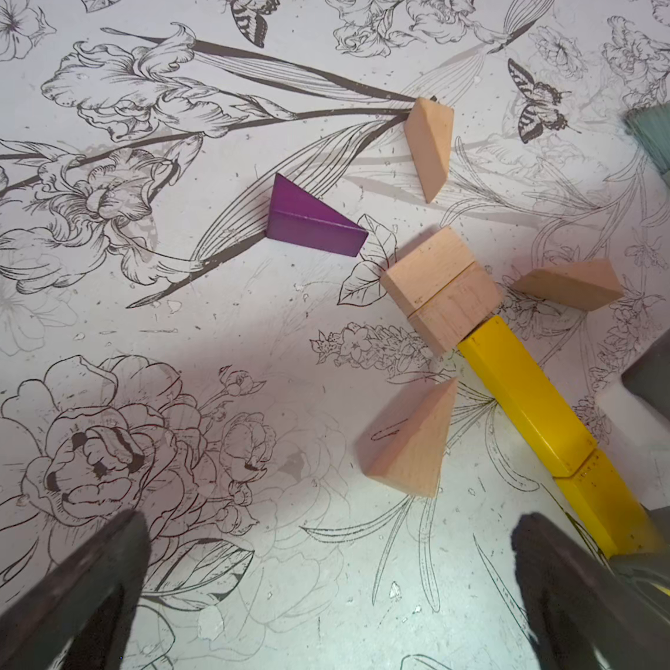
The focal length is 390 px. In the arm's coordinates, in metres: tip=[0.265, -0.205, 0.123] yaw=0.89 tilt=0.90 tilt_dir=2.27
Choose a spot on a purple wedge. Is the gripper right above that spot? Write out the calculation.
Purple wedge: pixel (310, 218)
Spot straight below the gripper: (283, 513)
Offset right in the picture: about 0.006 m
Offset up in the picture: about 0.142 m
Picture right, in the arm's axes = (cos(yaw), sin(yaw)) = (cos(0.89), sin(0.89)) = (0.629, 0.777)
Picture up, in the arm's axes = (-sin(yaw), cos(yaw)) = (-0.777, 0.629)
Move = offset right * picture right + offset up * picture up = 0.006 * (0.629, 0.777) + 0.142 * (-0.777, 0.629) = (-0.107, 0.094) m
Target = tip + move = (0.265, -0.205) + (-0.107, 0.094) = (0.158, -0.111) m
Length of the move = sqrt((-0.107)^2 + 0.094^2) = 0.142 m
Lined up (within 0.02 m)? 0.142 >= 0.02, so no
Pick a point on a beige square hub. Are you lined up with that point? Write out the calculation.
Beige square hub: pixel (441, 286)
Spot straight below the gripper: (283, 513)
Offset right in the picture: about 0.092 m
Offset up in the picture: about 0.118 m
Picture right, in the arm's axes = (cos(yaw), sin(yaw)) = (cos(0.89), sin(0.89)) = (0.629, 0.777)
Picture up, in the arm's axes = (-sin(yaw), cos(yaw)) = (-0.777, 0.629)
Move = offset right * picture right + offset up * picture up = 0.092 * (0.629, 0.777) + 0.118 * (-0.777, 0.629) = (-0.034, 0.146) m
Target = tip + move = (0.265, -0.205) + (-0.034, 0.146) = (0.231, -0.059) m
Length of the move = sqrt((-0.034)^2 + 0.146^2) = 0.150 m
Lined up (within 0.02 m)? 0.150 >= 0.02, so no
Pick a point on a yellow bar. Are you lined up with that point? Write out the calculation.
Yellow bar: pixel (521, 387)
Spot straight below the gripper: (283, 513)
Offset right in the picture: about 0.138 m
Offset up in the picture: about 0.062 m
Picture right, in the arm's axes = (cos(yaw), sin(yaw)) = (cos(0.89), sin(0.89)) = (0.629, 0.777)
Picture up, in the arm's axes = (-sin(yaw), cos(yaw)) = (-0.777, 0.629)
Move = offset right * picture right + offset up * picture up = 0.138 * (0.629, 0.777) + 0.062 * (-0.777, 0.629) = (0.039, 0.146) m
Target = tip + move = (0.265, -0.205) + (0.039, 0.146) = (0.304, -0.059) m
Length of the move = sqrt(0.039^2 + 0.146^2) = 0.151 m
Lined up (within 0.02 m)? 0.151 >= 0.02, so no
